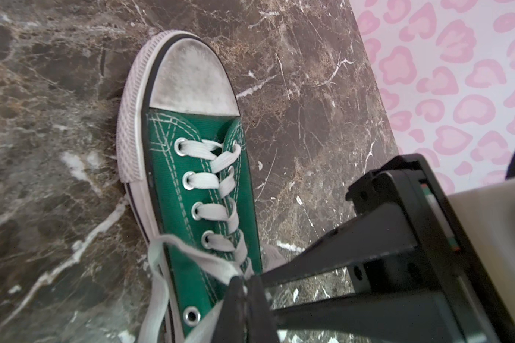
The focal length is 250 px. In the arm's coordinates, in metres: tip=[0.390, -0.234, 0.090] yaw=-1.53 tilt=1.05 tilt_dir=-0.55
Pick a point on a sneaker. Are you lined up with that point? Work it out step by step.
Sneaker: pixel (184, 169)
Spot straight below the gripper: (167, 278)
Gap right in the picture: about -0.002 m
Gap up in the picture: about 0.052 m
Picture right, in the arm's axes = (cos(yaw), sin(yaw)) = (cos(-1.53), sin(-1.53)) = (0.041, -0.999)
Picture up, in the arm's axes = (-sin(yaw), cos(yaw)) = (0.999, 0.041)
Move = gap right * picture right + gap up * picture up = -0.002 * (0.041, -0.999) + 0.052 * (0.999, 0.041) = (0.052, 0.004) m
Goal = tip + move = (0.390, -0.234) + (0.052, 0.004) = (0.442, -0.230) m
Length of the move = sqrt(0.052^2 + 0.004^2) = 0.052 m
Lined up (within 0.02 m)? 0.052 >= 0.02, so no
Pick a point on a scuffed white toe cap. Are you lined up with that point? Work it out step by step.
Scuffed white toe cap: pixel (191, 85)
Spot straight below the gripper: (167, 278)
Gap right in the picture: about -0.004 m
Gap up in the picture: about 0.098 m
Picture right, in the arm's axes = (cos(yaw), sin(yaw)) = (cos(-1.53), sin(-1.53)) = (0.041, -0.999)
Picture up, in the arm's axes = (-sin(yaw), cos(yaw)) = (0.999, 0.041)
Move = gap right * picture right + gap up * picture up = -0.004 * (0.041, -0.999) + 0.098 * (0.999, 0.041) = (0.098, 0.008) m
Goal = tip + move = (0.390, -0.234) + (0.098, 0.008) = (0.488, -0.226) m
Length of the move = sqrt(0.098^2 + 0.008^2) = 0.098 m
Lined up (within 0.02 m)? 0.098 >= 0.02, so no
